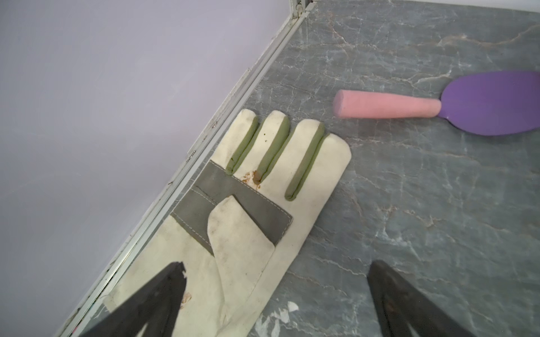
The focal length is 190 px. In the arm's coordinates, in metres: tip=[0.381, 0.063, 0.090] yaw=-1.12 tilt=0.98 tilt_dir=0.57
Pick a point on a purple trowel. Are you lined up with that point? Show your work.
Purple trowel: at (490, 103)
Going straight down, the gripper lands at: (288, 274)
Gap right in the image ≈ 0.204 m
Gap up in the image ≈ 0.138 m
Image right, in the arm's axes = (cos(yaw), sin(yaw)) = (cos(-1.12), sin(-1.12)) = (0.436, -0.900)
Image up, in the arm's axes = (-sin(yaw), cos(yaw)) = (0.900, 0.436)
Move = gap right · image right + gap up · image up = 0.204 · (0.436, -0.900) + 0.138 · (0.900, 0.436) = (0.213, -0.123) m
Goal = tip + move = (0.381, 0.063) + (0.213, -0.123) = (0.594, -0.060) m
Length of the move = √(0.213² + (-0.123)²) = 0.246 m
Lined up (within 0.02 m)? 0.246 ≥ 0.02, so no
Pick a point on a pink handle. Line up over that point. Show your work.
Pink handle: at (355, 104)
Going straight down, the gripper lands at: (288, 274)
Gap right in the image ≈ 0.075 m
Gap up in the image ≈ 0.138 m
Image right, in the arm's axes = (cos(yaw), sin(yaw)) = (cos(-1.12), sin(-1.12)) = (0.436, -0.900)
Image up, in the arm's axes = (-sin(yaw), cos(yaw)) = (0.900, 0.436)
Move = gap right · image right + gap up · image up = 0.075 · (0.436, -0.900) + 0.138 · (0.900, 0.436) = (0.157, -0.007) m
Goal = tip + move = (0.381, 0.063) + (0.157, -0.007) = (0.538, 0.056) m
Length of the move = √(0.157² + (-0.007)²) = 0.157 m
Already lined up (within 0.02 m)? 0.157 ≥ 0.02, so no
